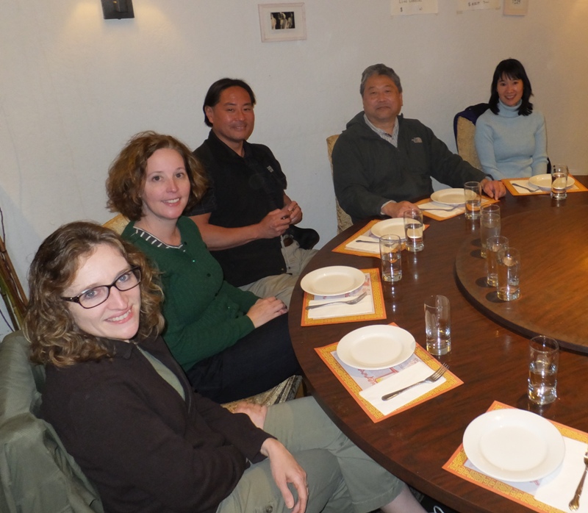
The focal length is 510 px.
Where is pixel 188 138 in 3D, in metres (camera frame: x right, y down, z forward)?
(-0.62, -0.70, 3.02)

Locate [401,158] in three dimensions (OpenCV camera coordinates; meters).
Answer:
(0.59, -0.54, 2.81)

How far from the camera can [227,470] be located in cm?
122

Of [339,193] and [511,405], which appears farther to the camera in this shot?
[339,193]

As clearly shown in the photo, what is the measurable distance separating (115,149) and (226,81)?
2.53 feet

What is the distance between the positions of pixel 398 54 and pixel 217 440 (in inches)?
117

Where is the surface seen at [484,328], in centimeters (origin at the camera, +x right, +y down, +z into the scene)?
(51, 19, 136)

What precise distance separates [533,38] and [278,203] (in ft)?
8.81

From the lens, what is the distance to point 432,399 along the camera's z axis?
1.13 m

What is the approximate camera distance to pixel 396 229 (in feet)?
6.72

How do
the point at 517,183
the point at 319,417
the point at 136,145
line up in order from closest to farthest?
the point at 319,417, the point at 136,145, the point at 517,183

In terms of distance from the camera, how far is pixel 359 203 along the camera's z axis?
2490 mm

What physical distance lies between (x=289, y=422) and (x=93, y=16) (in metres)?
2.29

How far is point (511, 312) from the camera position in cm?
137

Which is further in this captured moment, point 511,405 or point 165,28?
point 165,28

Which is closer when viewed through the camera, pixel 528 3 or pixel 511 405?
pixel 511 405

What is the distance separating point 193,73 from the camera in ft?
9.56

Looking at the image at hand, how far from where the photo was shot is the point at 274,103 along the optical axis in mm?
3180

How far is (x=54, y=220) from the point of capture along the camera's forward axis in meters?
2.79

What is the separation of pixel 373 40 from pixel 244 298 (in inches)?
84.4

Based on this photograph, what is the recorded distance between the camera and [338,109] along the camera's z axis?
3.38 meters

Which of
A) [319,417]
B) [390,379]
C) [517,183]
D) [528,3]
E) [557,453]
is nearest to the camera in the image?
[557,453]

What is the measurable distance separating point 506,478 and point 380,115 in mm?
2155
